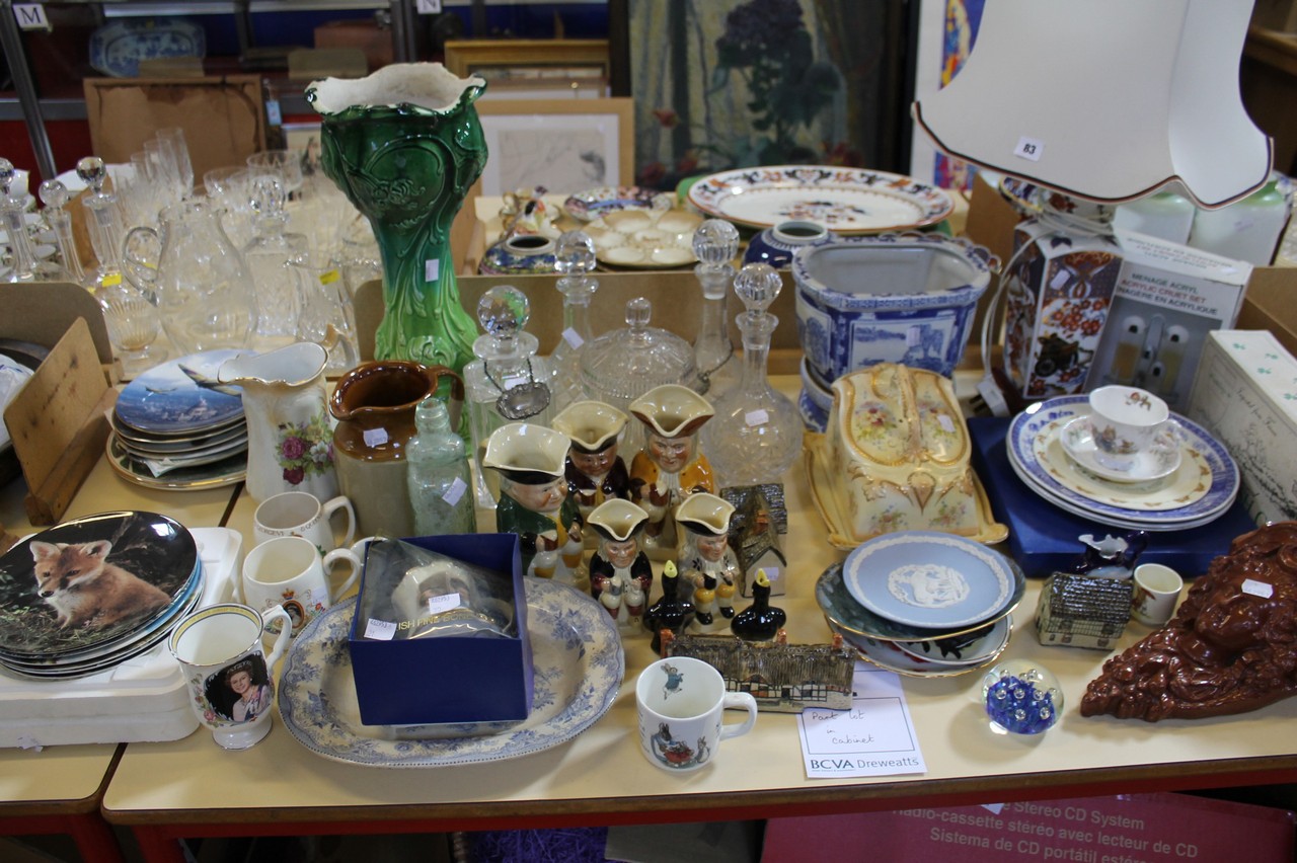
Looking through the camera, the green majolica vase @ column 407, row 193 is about 5.5 ft away.
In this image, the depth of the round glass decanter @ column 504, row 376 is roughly 5.4 ft.
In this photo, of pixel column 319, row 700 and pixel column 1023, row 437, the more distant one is pixel column 1023, row 437.
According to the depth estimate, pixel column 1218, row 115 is 5.2 ft from the camera.
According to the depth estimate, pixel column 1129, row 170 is 5.2 ft from the camera.
